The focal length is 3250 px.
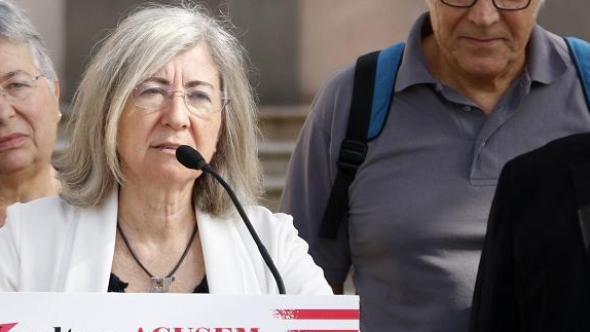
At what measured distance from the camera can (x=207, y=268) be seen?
20.1 feet

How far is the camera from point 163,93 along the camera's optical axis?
243 inches

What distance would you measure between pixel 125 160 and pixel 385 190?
1.46 m

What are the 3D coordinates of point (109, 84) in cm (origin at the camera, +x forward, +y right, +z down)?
(622, -36, -16)

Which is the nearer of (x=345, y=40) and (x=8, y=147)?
(x=8, y=147)

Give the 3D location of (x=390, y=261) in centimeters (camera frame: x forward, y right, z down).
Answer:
(750, 22, 22)

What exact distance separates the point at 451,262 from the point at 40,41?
4.30 feet

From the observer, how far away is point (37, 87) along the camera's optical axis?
7.73 metres

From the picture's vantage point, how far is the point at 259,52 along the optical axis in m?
16.4

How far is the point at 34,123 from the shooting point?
301 inches

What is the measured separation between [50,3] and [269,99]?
1295 millimetres

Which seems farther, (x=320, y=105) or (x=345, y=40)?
(x=345, y=40)

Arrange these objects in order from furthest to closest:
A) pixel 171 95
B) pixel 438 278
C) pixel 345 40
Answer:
1. pixel 345 40
2. pixel 438 278
3. pixel 171 95

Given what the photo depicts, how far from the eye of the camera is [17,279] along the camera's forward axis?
6123mm

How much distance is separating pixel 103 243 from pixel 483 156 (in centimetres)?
160

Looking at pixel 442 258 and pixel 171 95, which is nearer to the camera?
pixel 171 95

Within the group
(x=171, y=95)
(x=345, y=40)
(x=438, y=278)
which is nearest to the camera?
(x=171, y=95)

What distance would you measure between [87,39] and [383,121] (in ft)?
28.8

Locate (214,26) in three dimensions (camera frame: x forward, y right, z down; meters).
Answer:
(6.40, -0.16, -0.28)

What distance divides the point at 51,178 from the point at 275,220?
1.70 m

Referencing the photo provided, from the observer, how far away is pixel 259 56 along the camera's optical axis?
16404mm

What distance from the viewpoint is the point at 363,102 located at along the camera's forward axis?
7792 millimetres

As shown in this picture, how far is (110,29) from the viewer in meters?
15.8
